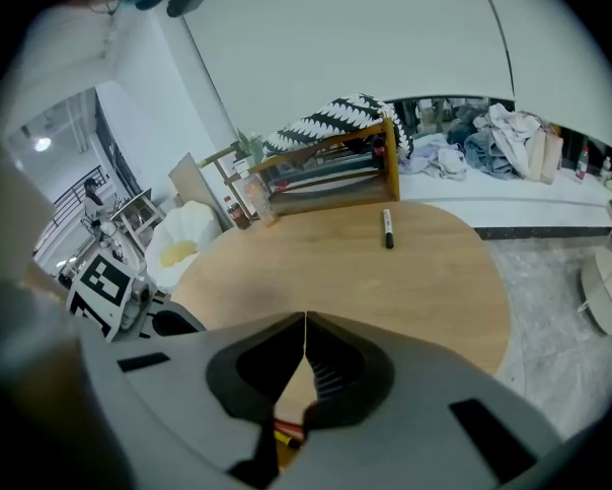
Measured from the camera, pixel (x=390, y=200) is 43.9cm away.
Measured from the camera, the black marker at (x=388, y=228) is 34.2cm away.
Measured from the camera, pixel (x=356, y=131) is 33.1cm away.
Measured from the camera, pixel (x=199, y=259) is 63.6cm away.
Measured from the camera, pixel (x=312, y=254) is 39.5cm away.
